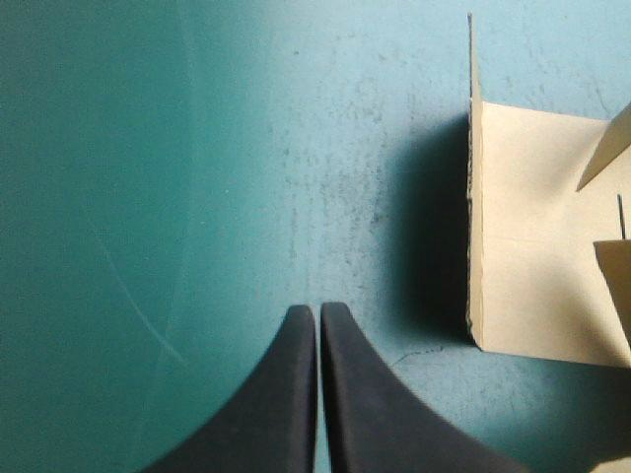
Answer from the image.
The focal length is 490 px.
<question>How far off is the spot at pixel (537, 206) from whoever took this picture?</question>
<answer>33.0cm</answer>
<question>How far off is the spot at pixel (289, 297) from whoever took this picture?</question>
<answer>29.8cm</answer>
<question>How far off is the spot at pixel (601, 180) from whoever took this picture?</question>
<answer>34.1cm</answer>
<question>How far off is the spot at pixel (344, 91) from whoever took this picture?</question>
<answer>34.2cm</answer>
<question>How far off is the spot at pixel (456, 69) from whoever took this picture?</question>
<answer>36.0cm</answer>
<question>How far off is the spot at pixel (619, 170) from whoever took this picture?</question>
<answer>34.4cm</answer>
